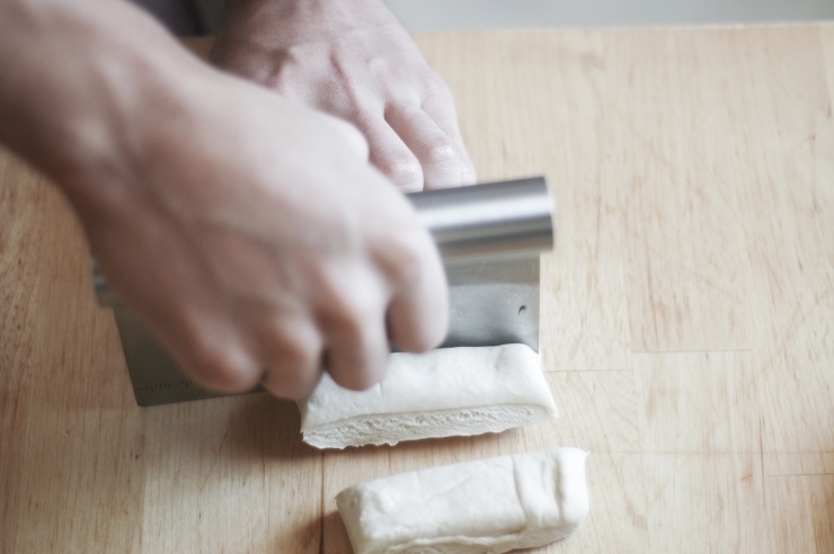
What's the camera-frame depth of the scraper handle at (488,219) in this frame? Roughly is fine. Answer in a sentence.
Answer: The camera is separated from the scraper handle at (488,219) by 42 centimetres.
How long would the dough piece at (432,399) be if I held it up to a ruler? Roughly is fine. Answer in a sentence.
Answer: The span of the dough piece at (432,399) along its longest direction is 9 centimetres.
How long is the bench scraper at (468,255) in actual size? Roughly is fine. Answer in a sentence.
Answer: The real-world length of the bench scraper at (468,255) comes to approximately 15 centimetres.
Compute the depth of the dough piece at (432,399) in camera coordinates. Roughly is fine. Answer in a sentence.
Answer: The distance from the camera to the dough piece at (432,399) is 47 centimetres.
